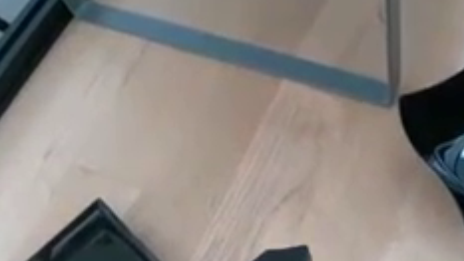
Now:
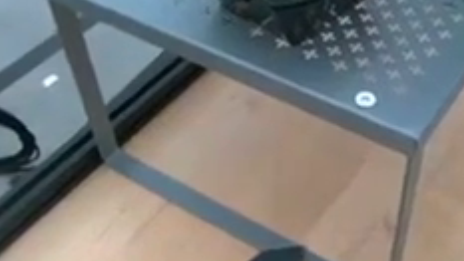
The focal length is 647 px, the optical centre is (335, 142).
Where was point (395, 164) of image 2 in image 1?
out of view
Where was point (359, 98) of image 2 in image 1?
out of view
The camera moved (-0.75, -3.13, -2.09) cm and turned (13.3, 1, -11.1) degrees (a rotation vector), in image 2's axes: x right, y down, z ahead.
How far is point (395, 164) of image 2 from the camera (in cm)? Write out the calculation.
Match in image 1: out of view, so can't triangulate
Depth ~ 46.3 cm
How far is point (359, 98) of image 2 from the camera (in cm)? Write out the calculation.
Match in image 1: out of view, so can't triangulate
Depth ~ 28.5 cm
